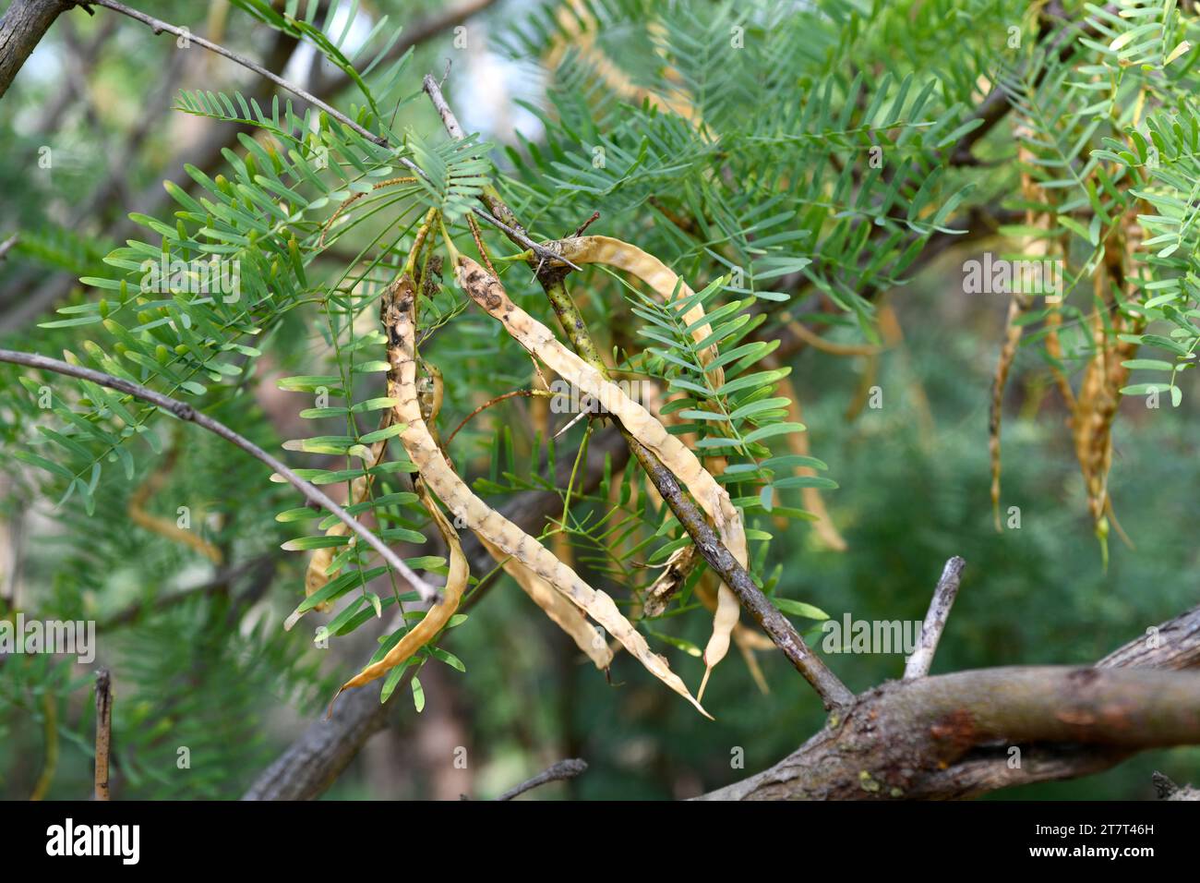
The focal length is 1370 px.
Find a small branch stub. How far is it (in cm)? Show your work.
Pixel: (103, 731)
Opposite edges: (102, 799), (104, 668)
Span in the image = sqrt((104 - 102)**2 + (799 - 668)**2) = 131 px
Real span ~ 4.3 cm
Depth = focal length * real span / span in the image = 1370 * 4.3 / 131 = 45.0 cm
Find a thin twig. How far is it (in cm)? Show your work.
Pixel: (490, 191)
Opposite edges: (423, 80), (571, 268)
Span in the image = sqrt((571 - 423)**2 + (268 - 80)**2) = 239 px
Real span ~ 7.4 cm
Depth = focal length * real span / span in the image = 1370 * 7.4 / 239 = 42.4 cm
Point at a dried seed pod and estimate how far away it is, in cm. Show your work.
Pixel: (488, 514)
Opposite edges: (388, 295), (701, 712)
Span in the image = sqrt((701 - 388)**2 + (712 - 295)**2) = 521 px
Real span ~ 15.2 cm
Depth = focal length * real span / span in the image = 1370 * 15.2 / 521 = 40.0 cm
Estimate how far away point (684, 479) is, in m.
0.402
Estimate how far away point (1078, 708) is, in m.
0.357
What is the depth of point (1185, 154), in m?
0.429
